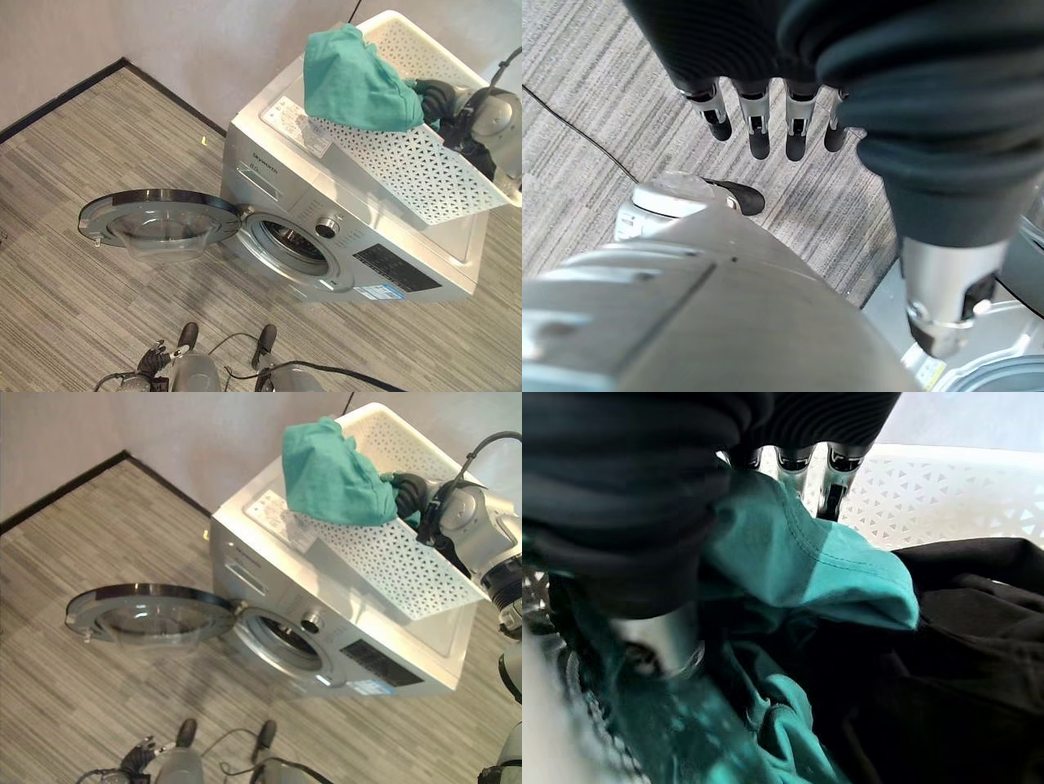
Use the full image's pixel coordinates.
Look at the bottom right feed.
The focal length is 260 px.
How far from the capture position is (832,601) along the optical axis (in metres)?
0.092

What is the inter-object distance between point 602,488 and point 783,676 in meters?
0.083

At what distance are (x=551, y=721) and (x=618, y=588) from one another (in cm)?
10.2

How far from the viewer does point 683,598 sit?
0.076m

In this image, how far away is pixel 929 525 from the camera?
0.249 metres

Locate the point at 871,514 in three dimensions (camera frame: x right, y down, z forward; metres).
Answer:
(0.108, -0.091, 0.276)

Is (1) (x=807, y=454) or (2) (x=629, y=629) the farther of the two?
(1) (x=807, y=454)

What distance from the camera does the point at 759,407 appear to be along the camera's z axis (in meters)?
0.068

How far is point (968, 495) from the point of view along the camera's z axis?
0.731 feet

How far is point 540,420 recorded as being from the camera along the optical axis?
0.044 metres

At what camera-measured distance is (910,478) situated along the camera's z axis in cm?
24.4

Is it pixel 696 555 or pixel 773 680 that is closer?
pixel 696 555

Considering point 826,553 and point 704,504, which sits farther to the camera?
point 826,553

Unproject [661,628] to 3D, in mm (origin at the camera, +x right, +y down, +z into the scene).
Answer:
(-34, 9, 80)

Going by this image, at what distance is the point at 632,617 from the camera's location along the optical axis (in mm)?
72

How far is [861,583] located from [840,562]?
0.010 m

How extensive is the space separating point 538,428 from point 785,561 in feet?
0.218
